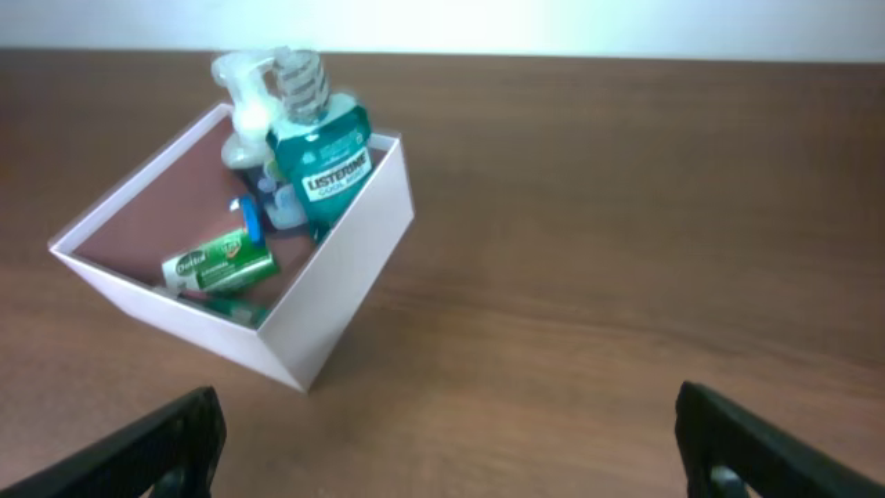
Distance of the green soap pack at pixel [228, 263] from the gripper fingertips, in cm? Round it. Use a full sentence.
Answer: The distance separating the green soap pack at pixel [228, 263] from the fingertips is 34 centimetres.
left/right + up/down from the tool axis to the teal bottle at pixel [318, 140]
Measure in cm. Round it. Use a full sentence.
Answer: The alignment correction needed for the teal bottle at pixel [318, 140] in the end effector's frame is 9 centimetres left and 1 centimetre up.
How deep is the teal bottle at pixel [318, 140] relative to the fingertips, in the gripper's pointing direction, in cm? Round it. Use a full sentence.
Answer: The remaining forward travel before the fingers are even with the teal bottle at pixel [318, 140] is 25 centimetres.
